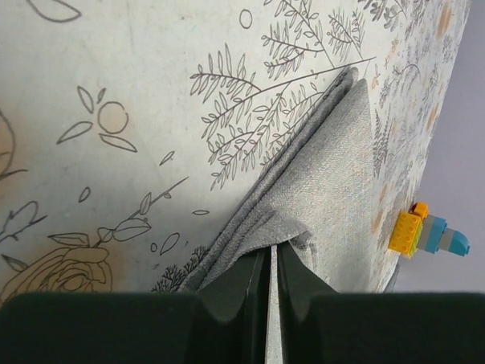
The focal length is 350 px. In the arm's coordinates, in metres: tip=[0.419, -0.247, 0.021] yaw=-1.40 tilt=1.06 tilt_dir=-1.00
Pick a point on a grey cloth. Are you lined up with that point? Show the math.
Grey cloth: at (305, 206)
Spot straight below the gripper: (253, 233)
Gap right in the image ≈ 0.035 m
Gap up in the image ≈ -0.002 m
Image right, in the arm's axes = (cos(yaw), sin(yaw)) = (cos(-1.40), sin(-1.40)) = (0.170, -0.985)
Image up, in the arm's axes = (-sin(yaw), cos(yaw)) = (0.985, 0.170)
Move = gap right × image right + gap up × image up = 0.035 × (0.170, -0.985) + (-0.002) × (0.985, 0.170) = (0.004, -0.035) m
Target = tip + move = (0.419, -0.247) + (0.004, -0.035) = (0.423, -0.282) m
Length of the move = √(0.004² + (-0.035)²) = 0.035 m
Lined up (within 0.02 m)? 0.035 ≥ 0.02, so no
